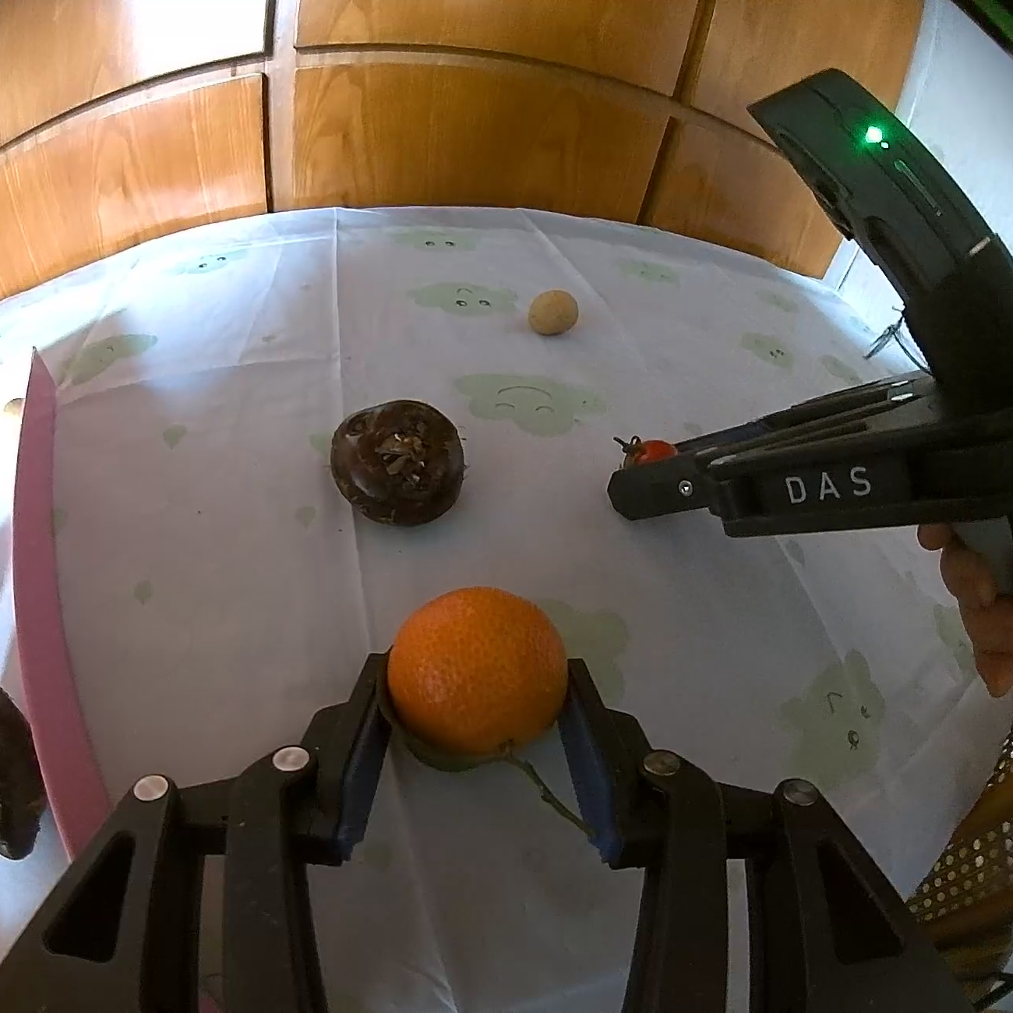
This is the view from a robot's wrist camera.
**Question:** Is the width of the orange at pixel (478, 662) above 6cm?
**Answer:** No

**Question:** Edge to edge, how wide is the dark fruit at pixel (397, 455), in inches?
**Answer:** Roughly 1.6in.

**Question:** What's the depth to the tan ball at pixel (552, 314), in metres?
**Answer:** Roughly 0.229m.

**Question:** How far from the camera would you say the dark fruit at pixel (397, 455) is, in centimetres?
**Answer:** It's roughly 14.2cm from the lens.

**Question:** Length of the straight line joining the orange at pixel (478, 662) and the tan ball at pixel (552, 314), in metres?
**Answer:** It comes to 0.202m.

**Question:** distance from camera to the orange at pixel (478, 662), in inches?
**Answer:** Somewhere near 3.7in.

